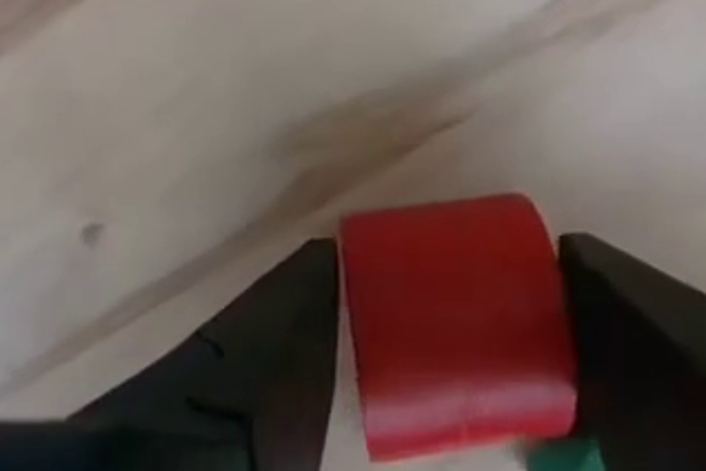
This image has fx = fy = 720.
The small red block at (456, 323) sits 9.1 centimetres from the camera.
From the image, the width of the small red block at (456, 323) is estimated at 2.7 centimetres.
